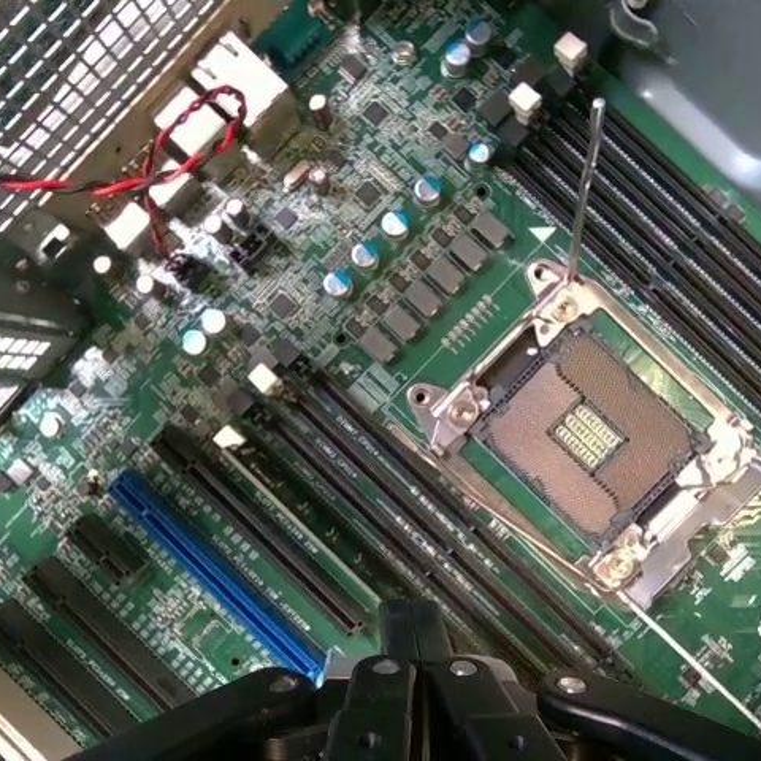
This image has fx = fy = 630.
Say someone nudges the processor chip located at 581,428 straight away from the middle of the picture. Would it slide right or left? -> right
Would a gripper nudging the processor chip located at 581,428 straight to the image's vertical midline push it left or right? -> left
